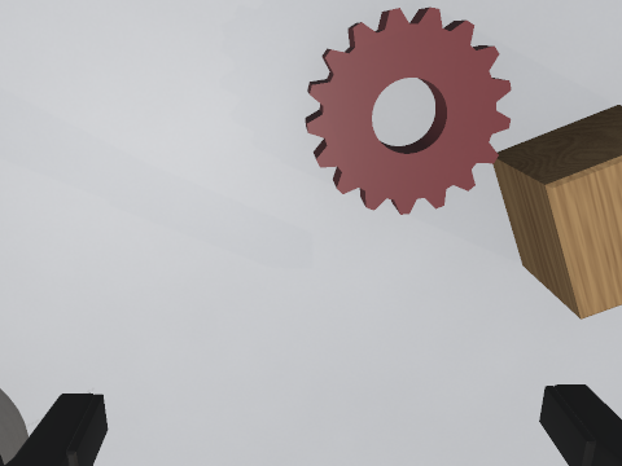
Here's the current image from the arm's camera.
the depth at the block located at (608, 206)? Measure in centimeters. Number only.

11.8

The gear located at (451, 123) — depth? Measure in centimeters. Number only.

13.4

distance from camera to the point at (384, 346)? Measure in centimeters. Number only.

16.3

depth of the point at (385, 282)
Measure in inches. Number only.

6.2

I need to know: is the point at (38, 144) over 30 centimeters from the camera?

nope

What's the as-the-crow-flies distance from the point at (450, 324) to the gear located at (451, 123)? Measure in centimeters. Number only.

5.9

